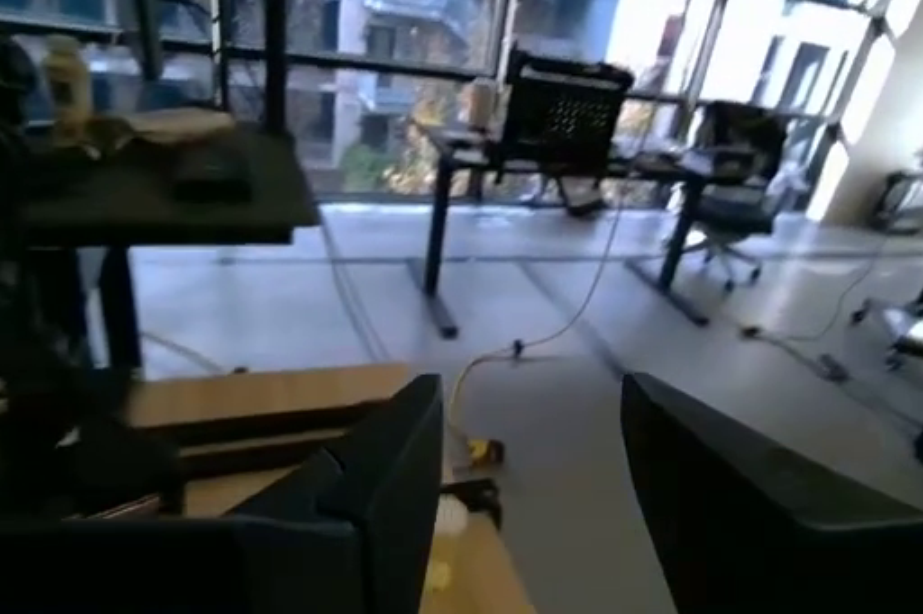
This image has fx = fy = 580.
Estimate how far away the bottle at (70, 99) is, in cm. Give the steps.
Actual span ≈ 16.9 cm
Opposite edges: (61, 35), (77, 144)
Span in pixels = √((77 − 61)² + (144 − 35)²) = 110 px
Depth = focal length × actual span ÷ span in pixels = 580 × 16.9 ÷ 110 = 89.1 cm
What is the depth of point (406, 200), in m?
3.852
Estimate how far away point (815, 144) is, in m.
4.472
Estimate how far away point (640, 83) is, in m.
4.027
